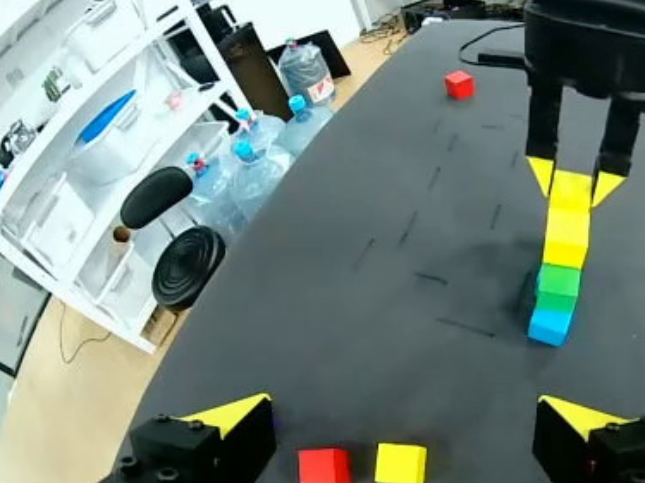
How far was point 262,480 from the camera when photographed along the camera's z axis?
273 millimetres

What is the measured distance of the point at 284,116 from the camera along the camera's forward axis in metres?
2.02

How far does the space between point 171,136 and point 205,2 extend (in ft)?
2.78

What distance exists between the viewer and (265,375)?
337 mm

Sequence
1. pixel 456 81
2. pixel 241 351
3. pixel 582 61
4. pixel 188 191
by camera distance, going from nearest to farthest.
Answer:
pixel 582 61 < pixel 241 351 < pixel 456 81 < pixel 188 191

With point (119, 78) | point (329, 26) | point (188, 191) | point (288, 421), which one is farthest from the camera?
point (329, 26)

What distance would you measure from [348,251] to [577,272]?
0.23 m

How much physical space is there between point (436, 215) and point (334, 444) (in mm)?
247

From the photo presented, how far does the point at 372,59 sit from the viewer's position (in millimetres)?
2321

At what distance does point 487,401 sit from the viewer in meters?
0.24

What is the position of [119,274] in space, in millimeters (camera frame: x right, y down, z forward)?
(-843, 112, 1316)

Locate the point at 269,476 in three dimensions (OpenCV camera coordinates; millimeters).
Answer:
(-59, 206, 273)

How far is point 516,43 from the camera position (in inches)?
20.77

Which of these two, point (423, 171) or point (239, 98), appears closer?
point (423, 171)

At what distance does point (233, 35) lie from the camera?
1590 mm

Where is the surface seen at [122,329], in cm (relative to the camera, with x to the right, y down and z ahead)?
(-88.5, 34.8, 137.0)

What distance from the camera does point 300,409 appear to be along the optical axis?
30.1 centimetres

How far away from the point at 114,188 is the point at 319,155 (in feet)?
3.79

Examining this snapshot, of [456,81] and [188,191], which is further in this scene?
[188,191]

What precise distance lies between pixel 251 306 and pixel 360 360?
146mm

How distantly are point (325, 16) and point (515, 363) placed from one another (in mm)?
2797

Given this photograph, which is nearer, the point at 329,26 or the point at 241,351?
the point at 241,351

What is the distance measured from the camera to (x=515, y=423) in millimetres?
218
